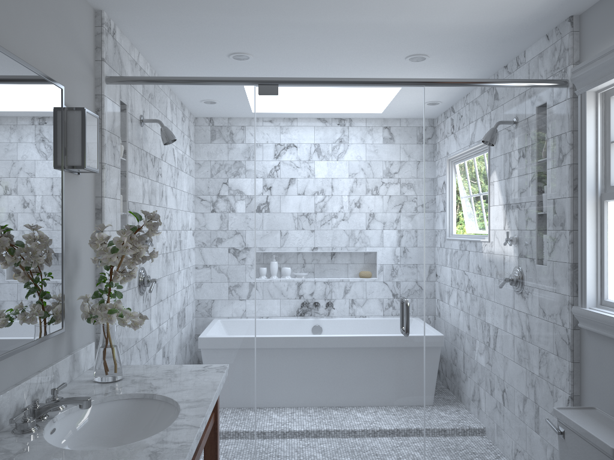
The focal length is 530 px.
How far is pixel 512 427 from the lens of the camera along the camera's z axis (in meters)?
5.02

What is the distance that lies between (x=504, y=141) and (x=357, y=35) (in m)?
4.12

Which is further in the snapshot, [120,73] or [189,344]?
[189,344]

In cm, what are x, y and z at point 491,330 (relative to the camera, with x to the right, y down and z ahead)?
(191, 104, 550)

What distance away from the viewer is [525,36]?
2.88 m

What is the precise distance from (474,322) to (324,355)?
1.68 m

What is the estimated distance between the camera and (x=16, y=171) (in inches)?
68.7

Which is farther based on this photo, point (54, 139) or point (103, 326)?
point (103, 326)

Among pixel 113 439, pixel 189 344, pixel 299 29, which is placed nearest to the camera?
pixel 113 439

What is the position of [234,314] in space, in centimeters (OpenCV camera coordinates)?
(-89, 104, 654)

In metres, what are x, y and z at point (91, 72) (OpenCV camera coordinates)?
(-1.00, -0.74, 2.48)

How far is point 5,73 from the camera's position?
1677 mm

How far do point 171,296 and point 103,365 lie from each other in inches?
151

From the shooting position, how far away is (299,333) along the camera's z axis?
631 cm

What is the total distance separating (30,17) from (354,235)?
5307mm

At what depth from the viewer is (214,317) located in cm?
658

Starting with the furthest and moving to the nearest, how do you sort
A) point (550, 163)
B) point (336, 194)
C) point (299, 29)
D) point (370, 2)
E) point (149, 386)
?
point (336, 194), point (550, 163), point (299, 29), point (370, 2), point (149, 386)

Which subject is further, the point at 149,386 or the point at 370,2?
the point at 370,2

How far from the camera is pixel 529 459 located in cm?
484

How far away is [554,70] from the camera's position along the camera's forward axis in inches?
109

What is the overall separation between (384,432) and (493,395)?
119 centimetres

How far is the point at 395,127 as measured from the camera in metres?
7.69

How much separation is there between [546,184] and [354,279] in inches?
97.0
